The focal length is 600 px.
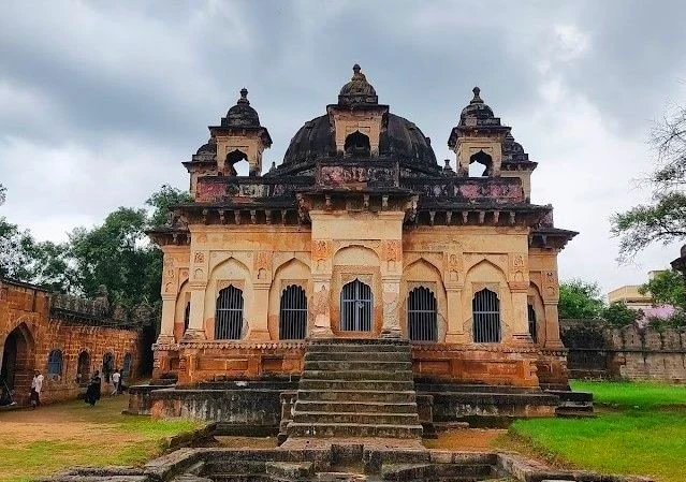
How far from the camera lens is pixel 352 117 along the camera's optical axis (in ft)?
62.2

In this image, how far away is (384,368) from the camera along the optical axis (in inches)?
583

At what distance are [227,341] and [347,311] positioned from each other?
3694mm

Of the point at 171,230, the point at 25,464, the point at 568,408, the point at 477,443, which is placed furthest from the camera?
the point at 171,230

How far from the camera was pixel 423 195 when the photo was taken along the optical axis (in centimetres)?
1866

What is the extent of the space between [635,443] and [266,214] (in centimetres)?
1159

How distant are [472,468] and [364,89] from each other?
494 inches

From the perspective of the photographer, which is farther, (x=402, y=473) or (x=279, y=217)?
(x=279, y=217)

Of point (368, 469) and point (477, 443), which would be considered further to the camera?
point (477, 443)

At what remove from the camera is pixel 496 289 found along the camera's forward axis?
1802cm

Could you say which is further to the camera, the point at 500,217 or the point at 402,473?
the point at 500,217

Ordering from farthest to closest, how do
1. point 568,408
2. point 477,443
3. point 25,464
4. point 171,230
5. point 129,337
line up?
point 129,337 > point 171,230 > point 568,408 > point 477,443 > point 25,464

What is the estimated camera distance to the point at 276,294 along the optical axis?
60.2 feet

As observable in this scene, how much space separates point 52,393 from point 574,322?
26580 millimetres

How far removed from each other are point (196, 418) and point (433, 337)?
7.06m

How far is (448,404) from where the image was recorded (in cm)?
1608

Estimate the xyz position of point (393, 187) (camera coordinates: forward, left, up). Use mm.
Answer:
(17188, -1434, 1526)

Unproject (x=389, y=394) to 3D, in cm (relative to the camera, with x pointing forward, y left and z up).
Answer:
(1383, -106, -351)

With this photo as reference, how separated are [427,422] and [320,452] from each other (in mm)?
4209

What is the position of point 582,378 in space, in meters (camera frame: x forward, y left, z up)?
(32.91, -13.03, -7.48)

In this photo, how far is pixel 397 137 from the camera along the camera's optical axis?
938 inches

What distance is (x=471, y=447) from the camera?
42.6ft

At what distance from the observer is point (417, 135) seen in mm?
24984
